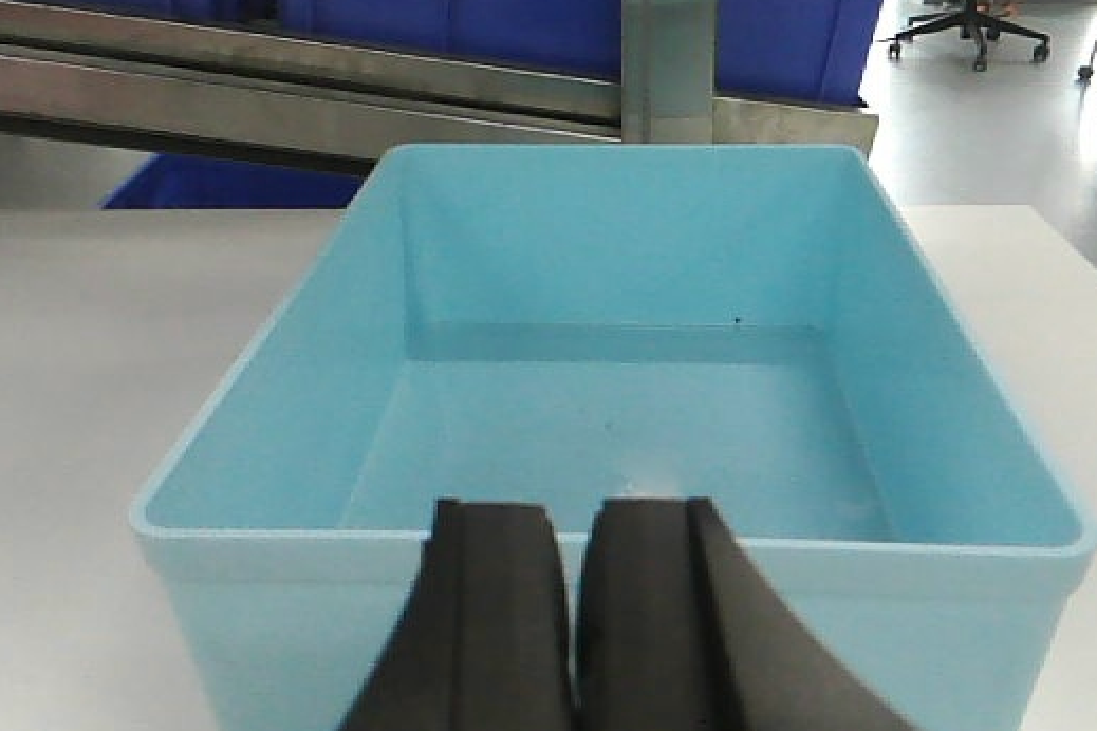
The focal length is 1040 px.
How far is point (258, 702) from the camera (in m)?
0.293
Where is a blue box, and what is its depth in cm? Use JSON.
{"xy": [567, 328], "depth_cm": 55.4}
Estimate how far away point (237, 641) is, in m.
0.282
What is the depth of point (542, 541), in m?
0.100
